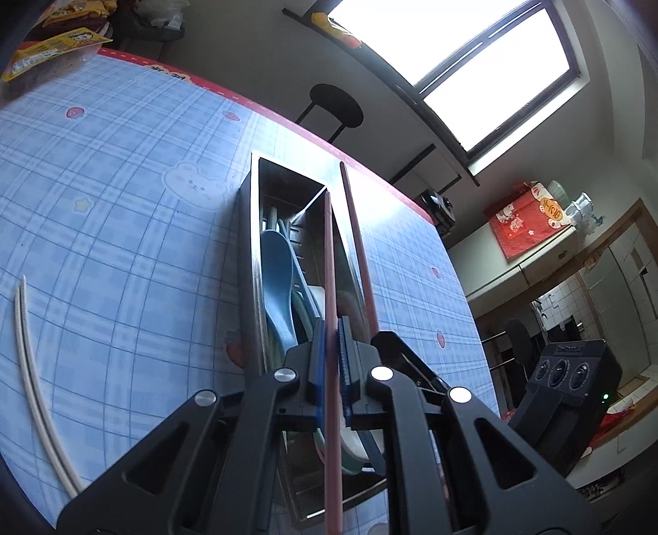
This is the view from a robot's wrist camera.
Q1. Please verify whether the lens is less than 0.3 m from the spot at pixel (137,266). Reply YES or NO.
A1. YES

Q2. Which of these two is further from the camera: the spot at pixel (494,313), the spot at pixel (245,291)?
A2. The spot at pixel (494,313) lies farther out.

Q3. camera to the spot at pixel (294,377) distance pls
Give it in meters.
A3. Its depth is about 0.077 m.

